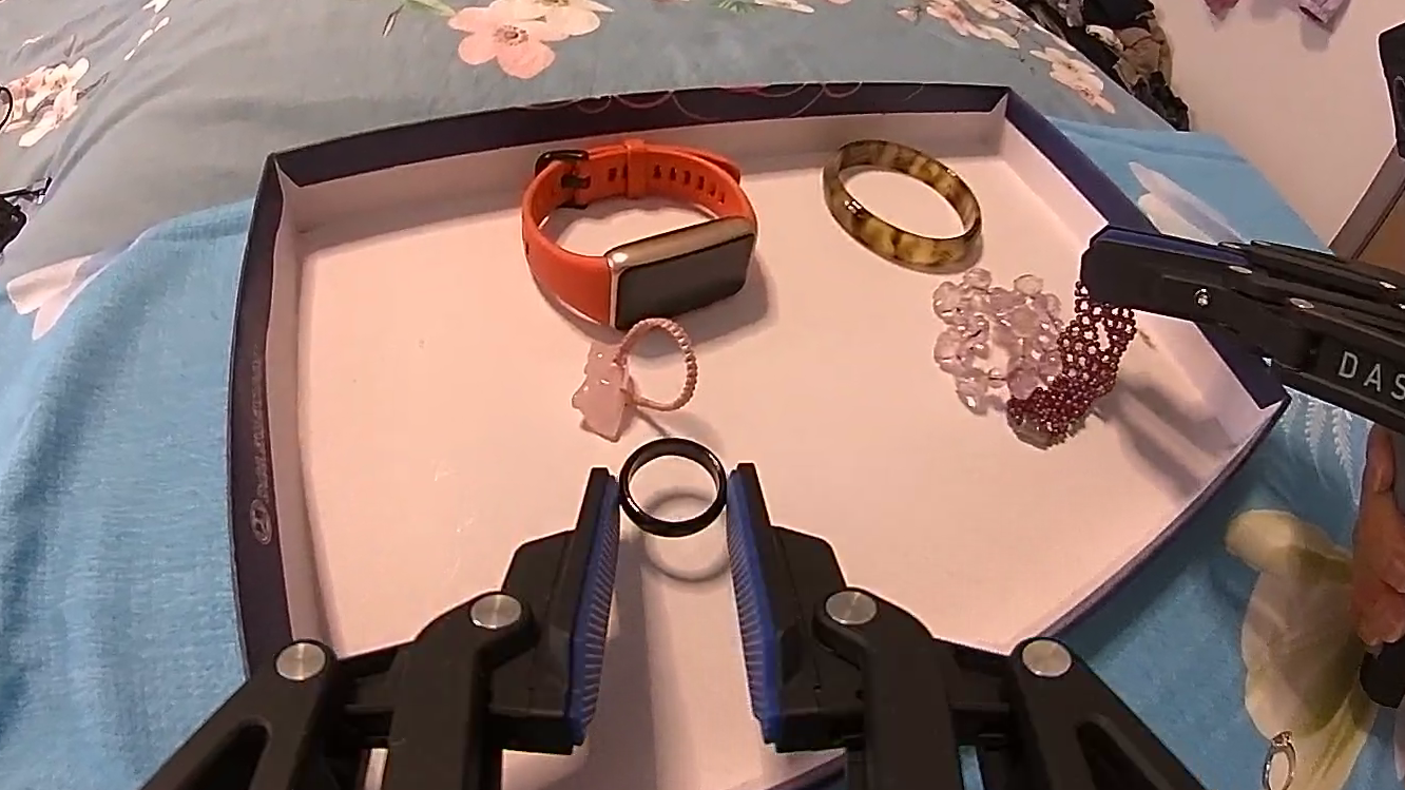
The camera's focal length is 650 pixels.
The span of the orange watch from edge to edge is 0.062 meters.
